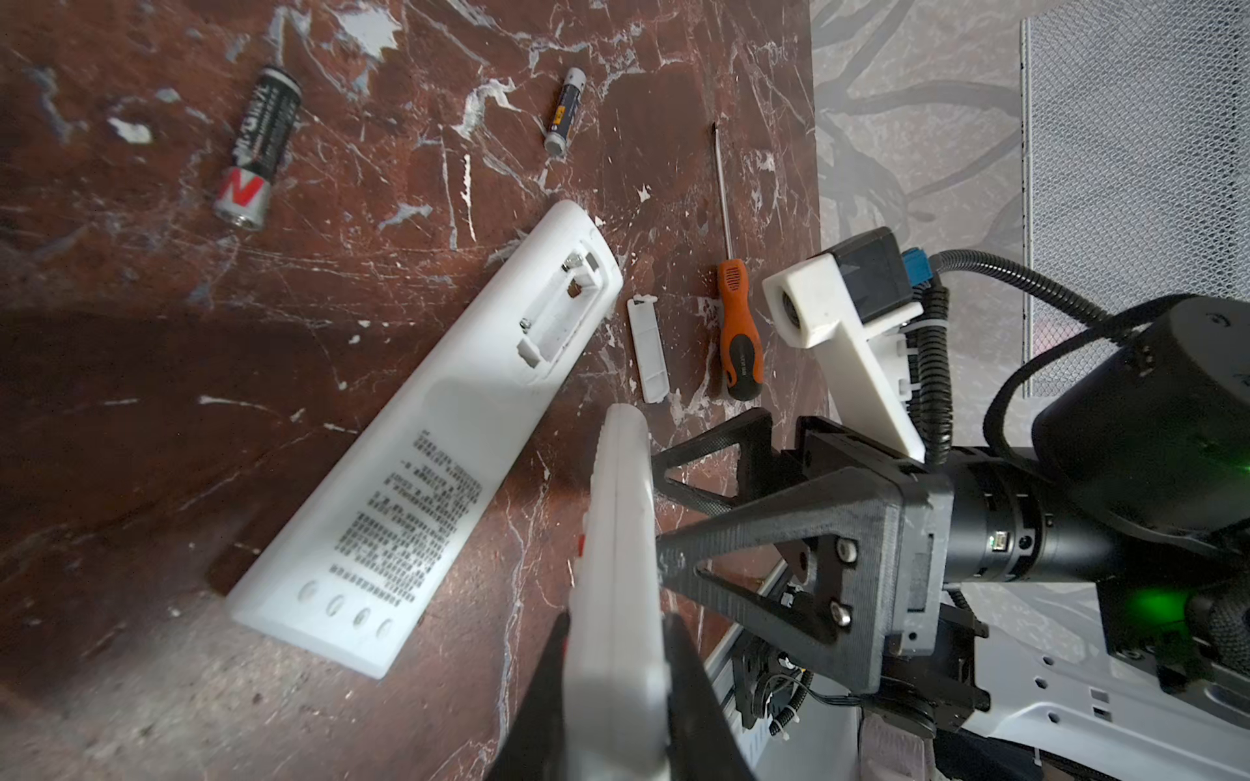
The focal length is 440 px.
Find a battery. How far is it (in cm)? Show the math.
Location: (241, 204)
Endpoints: (235, 224), (284, 72)
Span in the image = √((284 − 235)² + (224 − 72)²) = 160 px
Physical span ≈ 4.3 cm
Depth = focal length × physical span / span in the image = 440 × 4.3 / 160 = 11.8 cm
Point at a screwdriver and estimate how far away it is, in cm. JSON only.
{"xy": [739, 334], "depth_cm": 33.1}
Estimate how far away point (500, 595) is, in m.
0.187
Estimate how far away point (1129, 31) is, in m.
0.438
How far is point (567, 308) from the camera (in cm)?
20.5
